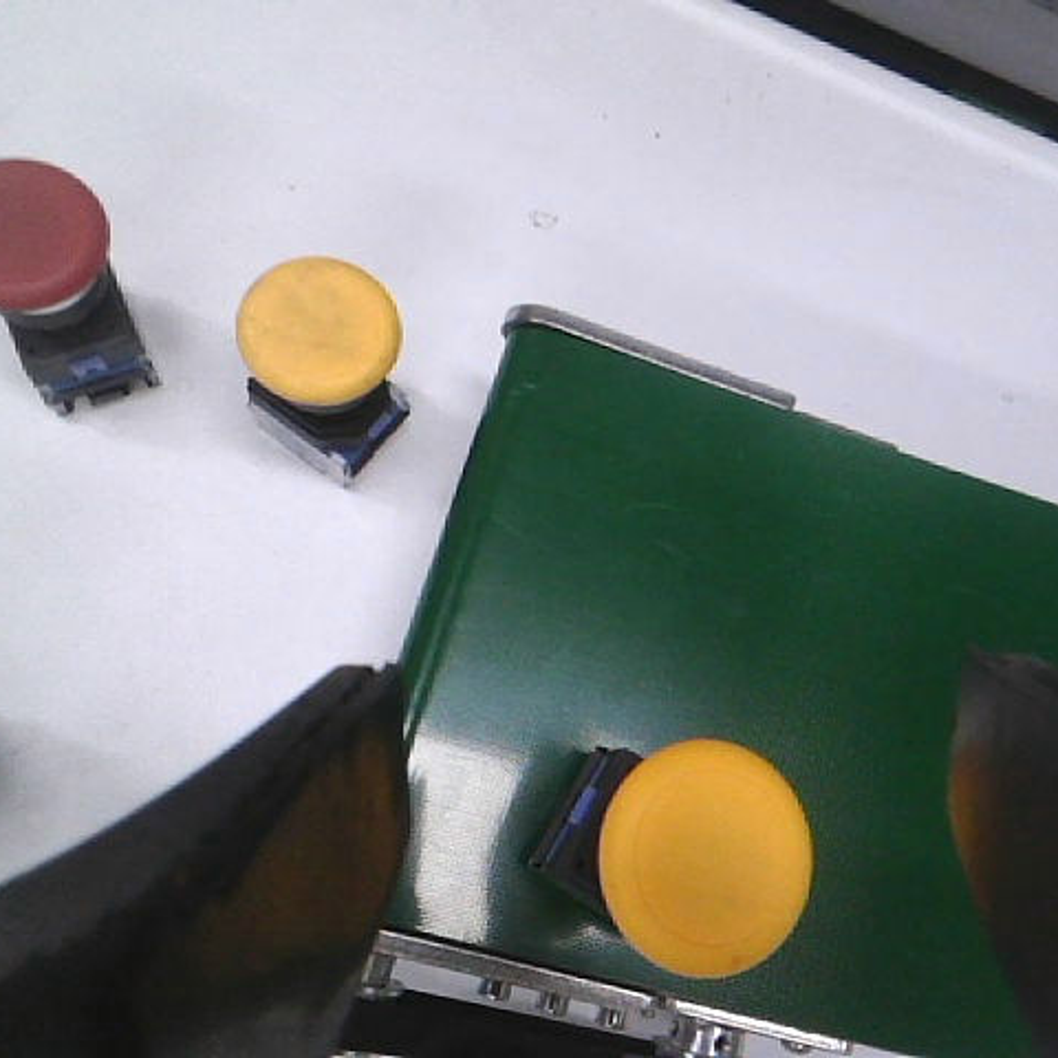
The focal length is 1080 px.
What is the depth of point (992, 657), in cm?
11.6
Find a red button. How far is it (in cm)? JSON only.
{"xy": [38, 234], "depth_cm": 25.4}
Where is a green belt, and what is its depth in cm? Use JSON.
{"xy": [856, 598], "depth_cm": 28.8}
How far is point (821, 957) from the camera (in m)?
0.261
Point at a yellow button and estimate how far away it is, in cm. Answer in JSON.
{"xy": [702, 856], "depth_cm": 17.9}
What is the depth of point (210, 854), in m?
0.076
